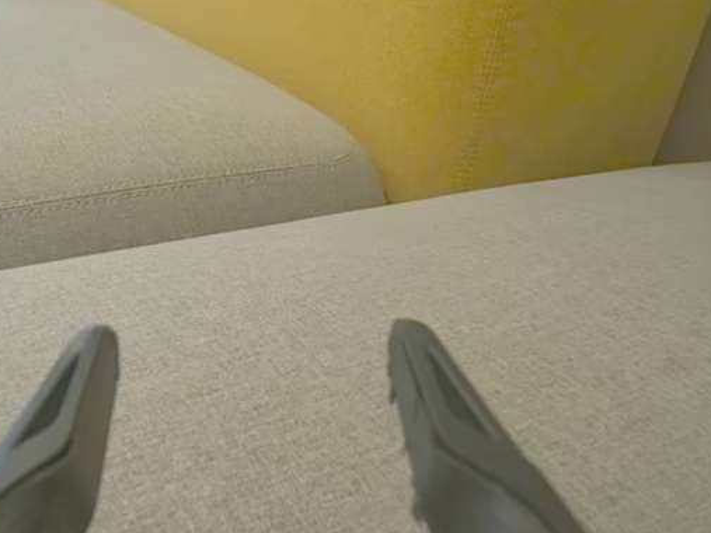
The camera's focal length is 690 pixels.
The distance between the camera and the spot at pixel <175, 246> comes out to 34.2 cm.
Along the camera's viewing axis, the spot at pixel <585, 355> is 27.0 cm out.
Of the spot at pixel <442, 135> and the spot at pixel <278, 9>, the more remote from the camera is the spot at pixel <278, 9>.
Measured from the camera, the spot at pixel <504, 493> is 7.6 cm away.
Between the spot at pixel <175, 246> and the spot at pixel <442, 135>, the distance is 35.8 cm.
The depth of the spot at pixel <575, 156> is 69.5 cm.
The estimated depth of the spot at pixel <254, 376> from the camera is 23.2 cm.
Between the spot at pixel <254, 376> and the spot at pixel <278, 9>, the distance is 64.7 cm.
